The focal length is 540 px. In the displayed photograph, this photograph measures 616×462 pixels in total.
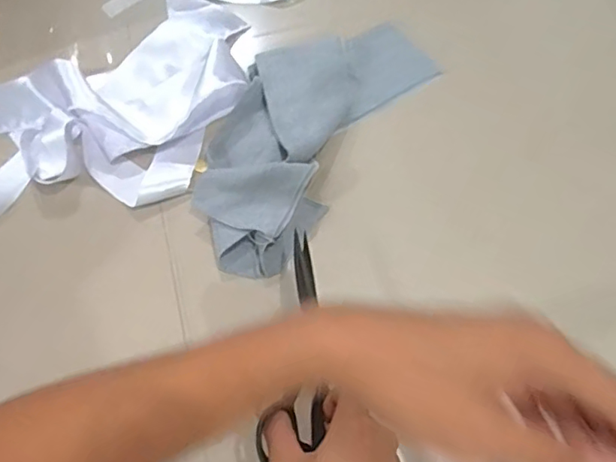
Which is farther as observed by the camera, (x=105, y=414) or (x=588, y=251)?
(x=588, y=251)

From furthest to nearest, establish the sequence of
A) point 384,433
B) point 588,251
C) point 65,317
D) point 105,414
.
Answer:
point 588,251
point 65,317
point 384,433
point 105,414

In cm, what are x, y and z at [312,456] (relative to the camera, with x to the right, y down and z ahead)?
(0.3, 14.5, 34.7)

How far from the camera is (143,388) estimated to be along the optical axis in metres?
0.254

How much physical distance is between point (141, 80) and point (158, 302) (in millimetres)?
285

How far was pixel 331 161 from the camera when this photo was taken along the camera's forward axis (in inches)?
23.49

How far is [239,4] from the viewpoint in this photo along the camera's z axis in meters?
0.699

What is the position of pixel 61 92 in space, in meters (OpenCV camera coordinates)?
(-0.274, -0.155, 0.590)

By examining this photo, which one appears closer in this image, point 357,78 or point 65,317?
point 65,317

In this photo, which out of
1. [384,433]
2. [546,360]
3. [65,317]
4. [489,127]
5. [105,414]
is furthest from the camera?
[489,127]

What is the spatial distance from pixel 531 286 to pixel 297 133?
300 mm

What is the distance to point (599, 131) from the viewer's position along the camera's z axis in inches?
25.72

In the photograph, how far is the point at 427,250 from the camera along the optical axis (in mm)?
599

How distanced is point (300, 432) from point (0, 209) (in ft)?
1.316

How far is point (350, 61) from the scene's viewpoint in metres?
0.636

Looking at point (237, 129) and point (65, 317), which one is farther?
point (237, 129)

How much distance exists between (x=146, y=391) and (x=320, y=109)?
0.406 meters

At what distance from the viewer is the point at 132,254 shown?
558mm

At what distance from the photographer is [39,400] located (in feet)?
0.871

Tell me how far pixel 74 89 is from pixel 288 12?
0.286 metres

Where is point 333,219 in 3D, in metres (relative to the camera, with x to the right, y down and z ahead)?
(0.027, -0.012, 0.577)

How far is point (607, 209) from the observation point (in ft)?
2.001

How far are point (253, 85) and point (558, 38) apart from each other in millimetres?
405
